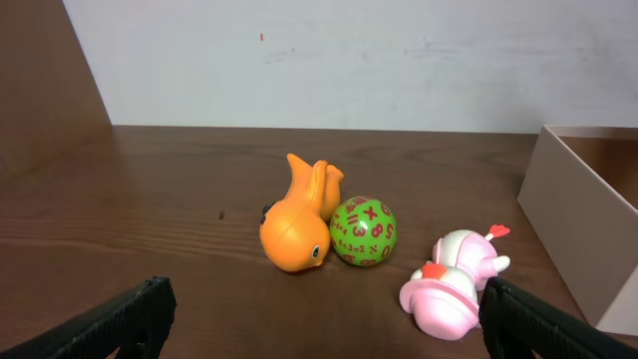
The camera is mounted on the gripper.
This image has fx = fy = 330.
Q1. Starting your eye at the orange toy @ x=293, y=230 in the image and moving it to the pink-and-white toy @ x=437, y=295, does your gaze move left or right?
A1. Right

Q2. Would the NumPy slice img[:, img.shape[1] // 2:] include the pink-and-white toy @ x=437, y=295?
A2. Yes

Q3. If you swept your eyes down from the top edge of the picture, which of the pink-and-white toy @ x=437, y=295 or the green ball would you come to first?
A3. The green ball

